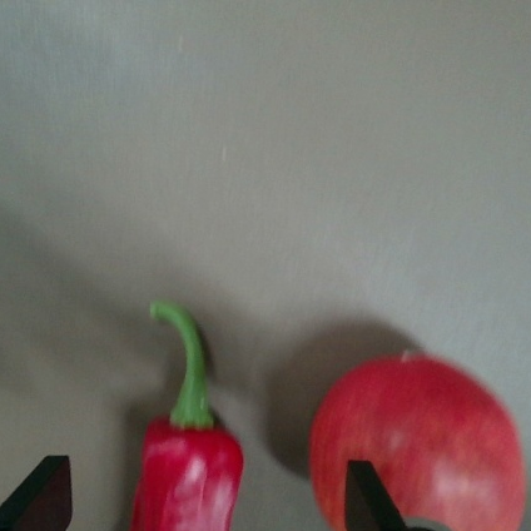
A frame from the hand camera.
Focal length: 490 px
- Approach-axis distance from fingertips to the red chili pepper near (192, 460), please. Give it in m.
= 0.020
